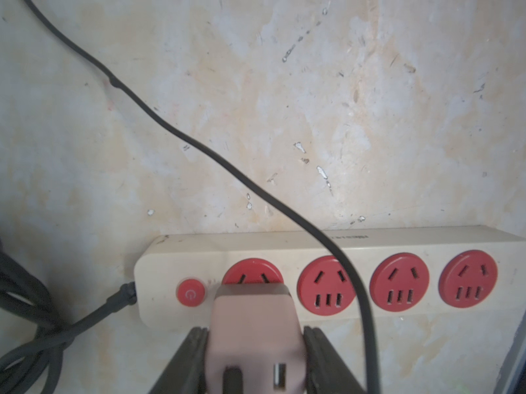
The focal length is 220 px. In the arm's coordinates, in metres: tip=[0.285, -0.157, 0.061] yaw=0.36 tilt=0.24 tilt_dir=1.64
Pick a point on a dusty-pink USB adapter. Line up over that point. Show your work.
Dusty-pink USB adapter: at (250, 314)
Spot straight below the gripper: (248, 332)
Offset right in the picture ≈ 0.000 m
Offset up in the picture ≈ 0.013 m
Picture right, in the arm's axes = (cos(yaw), sin(yaw)) = (cos(0.36), sin(0.36)) = (0.936, 0.352)
Picture up, in the arm's axes = (-sin(yaw), cos(yaw)) = (-0.352, 0.936)
Move = offset right * picture right + offset up * picture up = 0.000 * (0.936, 0.352) + 0.013 * (-0.352, 0.936) = (-0.005, 0.012) m
Goal = tip + move = (0.285, -0.157) + (-0.005, 0.012) = (0.280, -0.145) m
Length of the move = sqrt((-0.005)^2 + 0.012^2) = 0.013 m
Lined up already (within 0.02 m)? 0.013 < 0.02, so yes
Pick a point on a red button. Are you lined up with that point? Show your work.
Red button: at (190, 293)
Spot straight below the gripper: (248, 332)
Offset right in the picture ≈ -0.029 m
Offset up in the picture ≈ 0.003 m
Picture right, in the arm's axes = (cos(yaw), sin(yaw)) = (cos(0.36), sin(0.36)) = (0.936, 0.352)
Picture up, in the arm's axes = (-sin(yaw), cos(yaw)) = (-0.352, 0.936)
Move = offset right * picture right + offset up * picture up = -0.029 * (0.936, 0.352) + 0.003 * (-0.352, 0.936) = (-0.028, -0.007) m
Goal = tip + move = (0.285, -0.157) + (-0.028, -0.007) = (0.257, -0.164) m
Length of the move = sqrt((-0.028)^2 + (-0.007)^2) = 0.029 m
Lined up (within 0.02 m)? 0.029 >= 0.02, so no
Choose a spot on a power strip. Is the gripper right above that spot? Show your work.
Power strip: at (370, 243)
Spot straight below the gripper: (248, 332)
Offset right in the picture ≈ 0.073 m
Offset up in the picture ≈ 0.022 m
Picture right, in the arm's axes = (cos(yaw), sin(yaw)) = (cos(0.36), sin(0.36)) = (0.936, 0.352)
Picture up, in the arm's axes = (-sin(yaw), cos(yaw)) = (-0.352, 0.936)
Move = offset right * picture right + offset up * picture up = 0.073 * (0.936, 0.352) + 0.022 * (-0.352, 0.936) = (0.061, 0.046) m
Goal = tip + move = (0.285, -0.157) + (0.061, 0.046) = (0.346, -0.111) m
Length of the move = sqrt(0.061^2 + 0.046^2) = 0.076 m
Lined up (within 0.02 m)? 0.076 >= 0.02, so no
